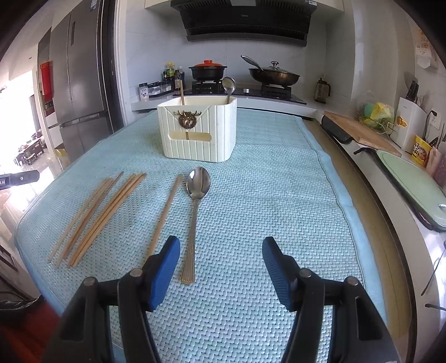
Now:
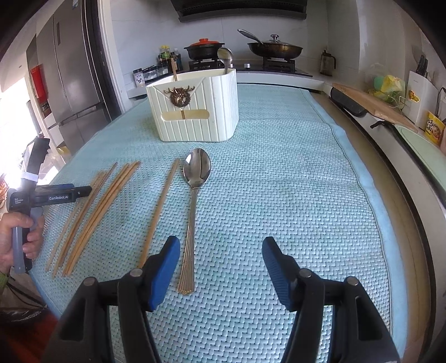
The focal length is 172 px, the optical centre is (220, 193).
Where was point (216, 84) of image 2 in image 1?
[220, 112]
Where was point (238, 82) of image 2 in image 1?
[237, 108]
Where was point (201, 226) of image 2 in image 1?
[201, 231]
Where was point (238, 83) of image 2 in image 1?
[237, 109]
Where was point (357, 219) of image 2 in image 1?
[334, 231]
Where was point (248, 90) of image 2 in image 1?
[246, 115]
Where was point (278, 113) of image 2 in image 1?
[271, 139]
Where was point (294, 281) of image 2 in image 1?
on the gripper
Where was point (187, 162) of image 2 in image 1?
[191, 177]
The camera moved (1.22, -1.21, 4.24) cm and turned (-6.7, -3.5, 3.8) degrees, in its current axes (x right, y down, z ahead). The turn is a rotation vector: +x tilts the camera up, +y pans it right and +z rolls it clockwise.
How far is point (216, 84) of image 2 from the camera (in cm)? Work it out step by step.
Match in image 1: (220, 112)
Lens distortion: too large to triangulate
Depth ≈ 22.9 cm
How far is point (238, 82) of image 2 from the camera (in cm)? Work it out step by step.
Match in image 1: (237, 108)
Lens distortion: too large to triangulate
Depth ≈ 64.6 cm
